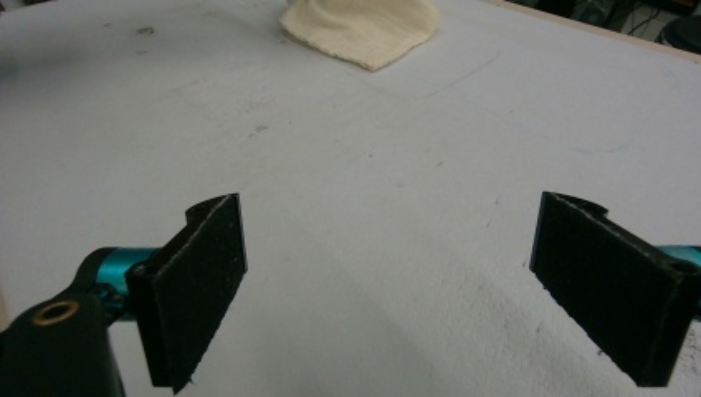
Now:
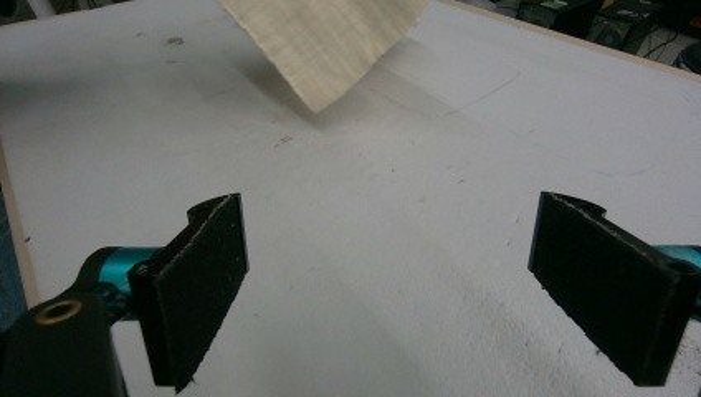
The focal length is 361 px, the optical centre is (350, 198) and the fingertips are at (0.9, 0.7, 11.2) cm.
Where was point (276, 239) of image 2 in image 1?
[252, 229]
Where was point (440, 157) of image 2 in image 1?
[418, 141]
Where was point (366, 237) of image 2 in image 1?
[343, 224]
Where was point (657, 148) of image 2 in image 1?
[636, 123]
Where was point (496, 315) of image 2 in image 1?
[475, 297]
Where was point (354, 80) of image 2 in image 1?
[332, 65]
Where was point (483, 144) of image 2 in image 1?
[462, 126]
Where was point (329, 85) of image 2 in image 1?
[307, 71]
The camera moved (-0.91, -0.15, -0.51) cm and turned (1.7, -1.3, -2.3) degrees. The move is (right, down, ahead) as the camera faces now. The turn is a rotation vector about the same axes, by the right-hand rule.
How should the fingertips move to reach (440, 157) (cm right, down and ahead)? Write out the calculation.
Same point in image 1: (418, 141)
Lens distortion: small
With the camera's turn undone = (418, 141) rotated by (-1.7, 1.3, 2.3) degrees = (428, 155)
Disparity in x = 428 − 440 = -12 px
Pixels from centre = 428 − 350 = 78 px
Depth = (focal length × move right − pixels from centre × move ahead) / disparity = (361 × (-0.91) − 78 × (-0.51)) / (-12) = (-328.51 − (-39.78)) / (-12) = -288.73 / (-12) = 24.1 cm
Right of the camera = (x − centre x) × depth / focal length = (440 − 350) × 24.1 / 361 = 6.0 cm
Down from the camera = (y − centre y) × depth / focal length = (157 − 198) × 24.1 / 361 = -2.7 cm
From the fingertips = (right, down, depth) − fingertips = (6.0, -2.7, 24.1) − (0.9, 0.7, 11.2) = (5.1, -3.4, 12.9) cm
Would closing now pinch that exact spot? no
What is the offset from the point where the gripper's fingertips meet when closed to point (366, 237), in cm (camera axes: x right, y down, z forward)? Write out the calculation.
Same point in image 1: (343, 224)
Lens distortion: small
With the camera's turn undone = (343, 224) rotated by (-1.7, 1.3, 2.3) degrees = (350, 235)
Disparity in x = 350 − 366 = -16 px
Pixels from centre = 350 − 350 = 0 px
Depth = (focal length × move right − pixels from centre × move ahead) / disparity = (361 × (-0.91) − 0 × (-0.51)) / (-16) = (-328.51 − 0) / (-16) = -328.51 / (-16) = 20.5 cm
Right of the camera = (x − centre x) × depth / focal length = (366 − 350) × 20.5 / 361 = 0.9 cm
Down from the camera = (y − centre y) × depth / focal length = (237 − 198) × 20.5 / 361 = 2.2 cm
From the fingertips = (right, down, depth) − fingertips = (0.9, 2.2, 20.5) − (0.9, 0.7, 11.2) = (0.0, 1.5, 9.3) cm
Would closing now pinch that exact spot? no
